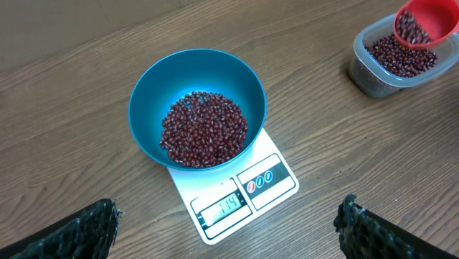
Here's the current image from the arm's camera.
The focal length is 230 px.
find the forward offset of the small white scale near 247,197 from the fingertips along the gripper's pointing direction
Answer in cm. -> Estimated 17.5 centimetres.
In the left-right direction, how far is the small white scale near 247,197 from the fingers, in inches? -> Close to 0.9 inches to the right.
